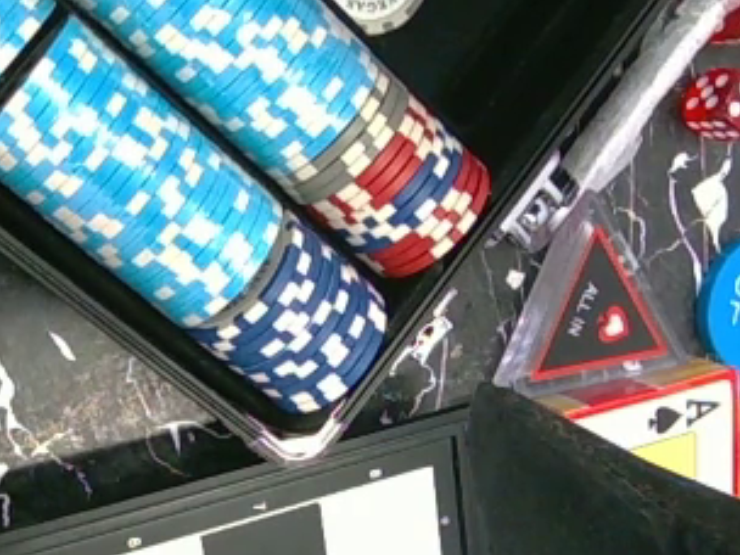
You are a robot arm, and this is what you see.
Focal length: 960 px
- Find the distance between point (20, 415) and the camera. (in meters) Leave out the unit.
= 0.245
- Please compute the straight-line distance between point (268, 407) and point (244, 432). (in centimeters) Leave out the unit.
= 1.0
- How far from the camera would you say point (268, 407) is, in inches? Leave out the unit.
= 9.6
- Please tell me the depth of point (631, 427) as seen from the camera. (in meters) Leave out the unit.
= 0.313
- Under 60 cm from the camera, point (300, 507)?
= Yes.
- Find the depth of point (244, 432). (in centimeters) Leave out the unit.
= 23.8
